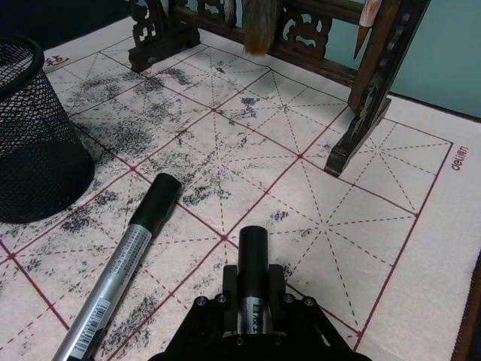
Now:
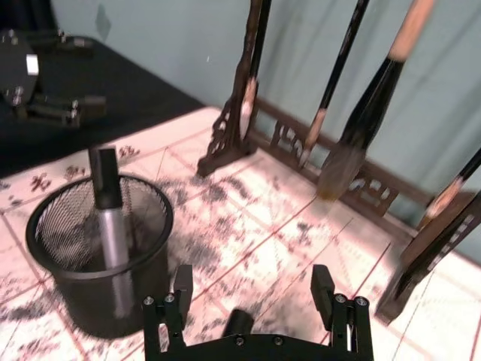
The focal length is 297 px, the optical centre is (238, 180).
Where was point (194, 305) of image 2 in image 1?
[119, 182]
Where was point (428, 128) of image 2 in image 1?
out of view
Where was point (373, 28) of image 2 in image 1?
out of view
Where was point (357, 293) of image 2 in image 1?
[305, 152]
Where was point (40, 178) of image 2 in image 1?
out of view
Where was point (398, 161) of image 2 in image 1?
out of view
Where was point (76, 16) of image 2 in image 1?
out of view
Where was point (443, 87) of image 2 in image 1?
out of view
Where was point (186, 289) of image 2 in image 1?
on the gripper
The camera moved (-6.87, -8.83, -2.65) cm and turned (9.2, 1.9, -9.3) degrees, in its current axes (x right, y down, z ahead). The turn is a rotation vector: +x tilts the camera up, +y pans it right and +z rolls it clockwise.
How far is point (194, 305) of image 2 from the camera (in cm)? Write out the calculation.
In image 1: (119, 182)
Lens distortion: small
Corrected for the turn = (119, 182) rotated by (-9.2, -1.9, 9.3) degrees = (104, 210)
Disparity in y = 210 - 305 = -95 px
Pixels from centre = 210 - 180 = 30 px
Depth = (focal length * move down - pixels from centre * move ahead) / disparity = (297 * (-8.83) - 30 * (-2.65)) / (-95) = (-2622.51 - (-79.5)) / (-95) = -2543.01 / (-95) = 26.8 cm
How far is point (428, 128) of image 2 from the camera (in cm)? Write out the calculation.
In image 1: out of view, so can't triangulate
Depth by eye: about 31.7 cm
